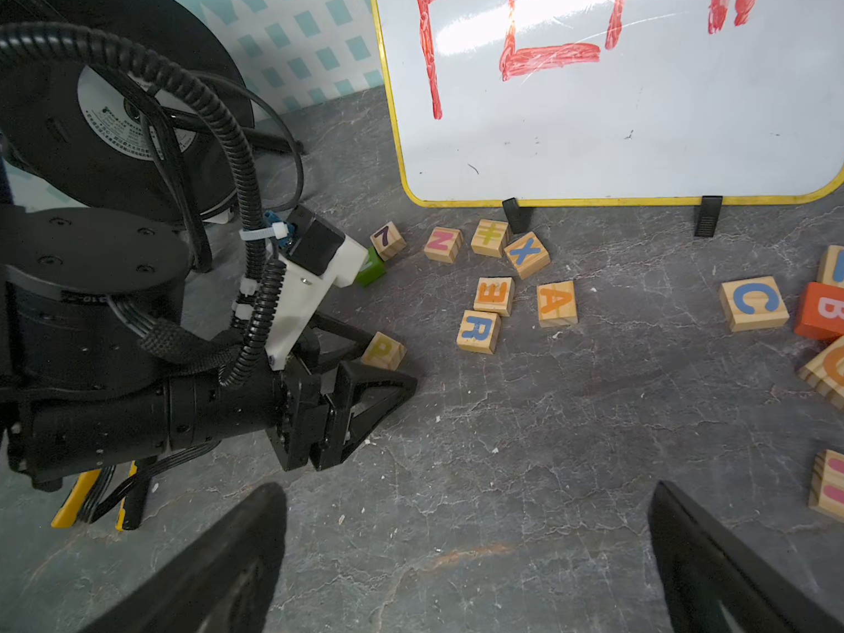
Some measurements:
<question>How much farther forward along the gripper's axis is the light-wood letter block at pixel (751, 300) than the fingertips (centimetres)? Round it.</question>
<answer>I'd say 16 centimetres.</answer>
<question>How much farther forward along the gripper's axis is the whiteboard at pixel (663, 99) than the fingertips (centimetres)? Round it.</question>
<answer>I'd say 24 centimetres.</answer>
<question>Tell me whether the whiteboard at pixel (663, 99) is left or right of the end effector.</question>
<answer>Right, no doubt.</answer>
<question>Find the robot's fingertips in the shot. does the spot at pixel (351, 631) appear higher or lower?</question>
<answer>In the shot, the spot at pixel (351, 631) appears lower than the robot's fingertips.</answer>
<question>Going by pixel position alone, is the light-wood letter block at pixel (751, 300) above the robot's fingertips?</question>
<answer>Yes.</answer>
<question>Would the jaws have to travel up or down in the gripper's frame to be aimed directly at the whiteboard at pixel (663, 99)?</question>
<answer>In the tool frame, the vertical direction toward the whiteboard at pixel (663, 99) is up.</answer>
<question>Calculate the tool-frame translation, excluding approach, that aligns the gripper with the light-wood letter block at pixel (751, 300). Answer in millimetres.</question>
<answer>In gripper coordinates, pointing the fingers straight at the light-wood letter block at pixel (751, 300) calls for a shift of 187 millimetres right and 22 millimetres down.</answer>
